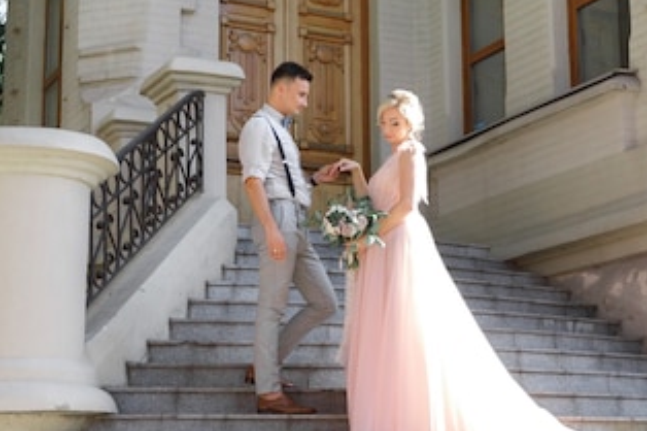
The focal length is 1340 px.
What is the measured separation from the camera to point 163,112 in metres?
9.92

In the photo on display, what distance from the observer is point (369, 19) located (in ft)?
46.8

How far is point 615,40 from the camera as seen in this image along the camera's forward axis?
37.6 ft

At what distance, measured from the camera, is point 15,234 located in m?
6.76

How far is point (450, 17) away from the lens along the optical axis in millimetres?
13725

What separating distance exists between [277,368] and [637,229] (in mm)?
3903

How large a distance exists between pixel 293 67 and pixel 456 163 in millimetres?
5396

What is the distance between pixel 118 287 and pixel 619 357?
362 centimetres

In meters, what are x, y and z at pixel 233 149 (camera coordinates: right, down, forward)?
(-0.87, -0.64, 13.02)

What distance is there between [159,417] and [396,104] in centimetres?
208

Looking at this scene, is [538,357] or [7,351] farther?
[538,357]

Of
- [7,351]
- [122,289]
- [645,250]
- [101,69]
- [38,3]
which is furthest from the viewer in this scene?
[38,3]

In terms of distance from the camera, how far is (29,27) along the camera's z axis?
1578 cm

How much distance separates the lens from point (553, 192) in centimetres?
1116

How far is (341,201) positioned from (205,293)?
222 centimetres

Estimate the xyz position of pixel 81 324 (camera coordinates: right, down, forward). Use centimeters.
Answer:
(-127, 57, 699)

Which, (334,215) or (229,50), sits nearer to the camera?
(334,215)

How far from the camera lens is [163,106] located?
10.3 meters

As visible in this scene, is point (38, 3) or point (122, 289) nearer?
point (122, 289)

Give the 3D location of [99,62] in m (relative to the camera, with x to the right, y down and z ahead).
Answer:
(-2.18, -1.49, 13.00)

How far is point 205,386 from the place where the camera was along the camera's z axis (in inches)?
311

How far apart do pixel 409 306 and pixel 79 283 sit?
67.6 inches

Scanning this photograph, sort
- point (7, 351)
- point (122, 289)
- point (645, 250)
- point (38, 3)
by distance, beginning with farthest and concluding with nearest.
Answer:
1. point (38, 3)
2. point (645, 250)
3. point (122, 289)
4. point (7, 351)
